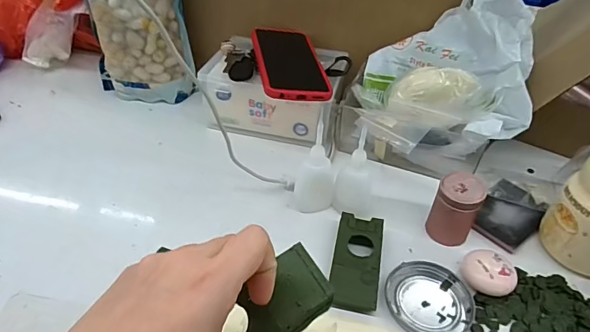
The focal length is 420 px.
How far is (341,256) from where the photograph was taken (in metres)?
0.415

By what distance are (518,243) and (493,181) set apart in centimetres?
9.6

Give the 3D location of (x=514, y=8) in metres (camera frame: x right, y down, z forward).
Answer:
(0.279, -0.200, 0.537)

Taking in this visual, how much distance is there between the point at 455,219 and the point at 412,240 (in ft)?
0.162

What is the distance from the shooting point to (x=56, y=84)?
0.677 m

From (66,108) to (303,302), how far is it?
1.759 ft

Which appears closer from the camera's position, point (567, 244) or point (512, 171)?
point (567, 244)

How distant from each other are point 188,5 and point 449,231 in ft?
1.552

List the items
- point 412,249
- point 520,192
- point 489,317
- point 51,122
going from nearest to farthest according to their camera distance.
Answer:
point 489,317, point 412,249, point 520,192, point 51,122

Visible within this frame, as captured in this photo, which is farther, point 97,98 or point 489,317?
point 97,98

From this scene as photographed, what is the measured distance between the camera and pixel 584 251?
0.406m

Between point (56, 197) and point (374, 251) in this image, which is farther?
point (56, 197)

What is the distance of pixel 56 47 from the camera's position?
70.7 cm

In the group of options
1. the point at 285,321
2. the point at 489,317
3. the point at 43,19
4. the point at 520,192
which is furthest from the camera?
the point at 43,19

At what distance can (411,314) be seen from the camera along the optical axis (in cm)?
38.3

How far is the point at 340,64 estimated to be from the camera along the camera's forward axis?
577 millimetres

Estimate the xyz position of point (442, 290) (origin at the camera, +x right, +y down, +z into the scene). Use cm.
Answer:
(14.1, 12.0, 40.4)

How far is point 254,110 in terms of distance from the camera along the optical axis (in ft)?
1.841

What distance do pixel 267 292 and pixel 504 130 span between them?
38.9 centimetres

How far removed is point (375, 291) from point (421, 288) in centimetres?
4.8

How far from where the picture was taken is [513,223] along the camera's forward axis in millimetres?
471

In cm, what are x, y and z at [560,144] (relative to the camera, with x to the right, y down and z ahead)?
(36.0, -2.9, 57.1)

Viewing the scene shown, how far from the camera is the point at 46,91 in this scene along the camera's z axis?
656 mm
